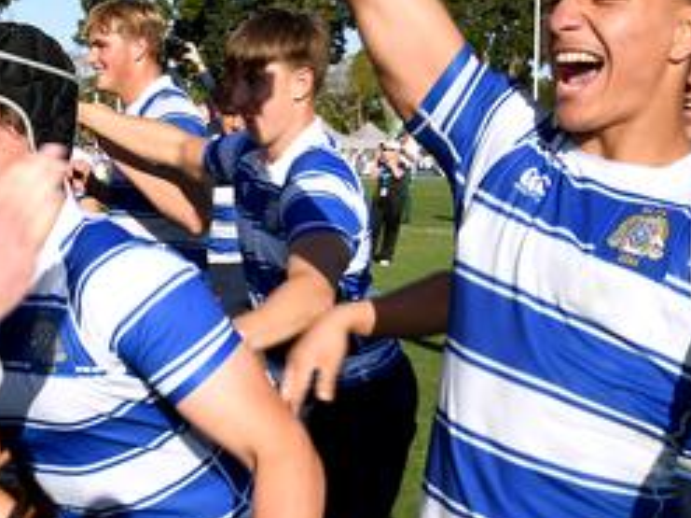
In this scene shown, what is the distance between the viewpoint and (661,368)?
6.38ft

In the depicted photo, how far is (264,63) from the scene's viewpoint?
4126 mm

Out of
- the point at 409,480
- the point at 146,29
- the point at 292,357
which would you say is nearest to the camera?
the point at 292,357

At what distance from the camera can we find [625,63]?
213cm

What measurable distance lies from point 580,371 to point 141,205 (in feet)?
13.5

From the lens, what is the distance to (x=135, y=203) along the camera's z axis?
19.0ft

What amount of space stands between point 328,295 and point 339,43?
5837 cm

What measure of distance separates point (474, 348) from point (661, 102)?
23.4 inches

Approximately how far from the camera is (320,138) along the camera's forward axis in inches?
160

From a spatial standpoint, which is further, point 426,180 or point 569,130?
point 426,180

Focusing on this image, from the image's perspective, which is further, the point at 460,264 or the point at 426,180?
the point at 426,180

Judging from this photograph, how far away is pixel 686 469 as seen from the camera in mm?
3149

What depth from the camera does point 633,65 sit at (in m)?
2.14

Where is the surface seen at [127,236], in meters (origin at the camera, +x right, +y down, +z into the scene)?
(-0.47, -0.05, 2.27)

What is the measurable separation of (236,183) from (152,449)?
6.82 feet

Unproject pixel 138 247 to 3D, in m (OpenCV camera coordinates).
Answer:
(-0.43, -0.02, 2.22)

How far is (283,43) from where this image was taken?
418 centimetres

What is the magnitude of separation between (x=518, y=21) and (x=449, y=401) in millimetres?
64521

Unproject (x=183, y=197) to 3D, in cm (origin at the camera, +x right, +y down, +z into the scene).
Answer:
(-72, -27, 473)

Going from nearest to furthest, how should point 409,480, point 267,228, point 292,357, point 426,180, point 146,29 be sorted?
point 292,357 < point 267,228 < point 146,29 < point 409,480 < point 426,180

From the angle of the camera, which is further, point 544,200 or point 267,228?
point 267,228

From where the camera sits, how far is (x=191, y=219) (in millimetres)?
4788

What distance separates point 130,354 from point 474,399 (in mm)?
669
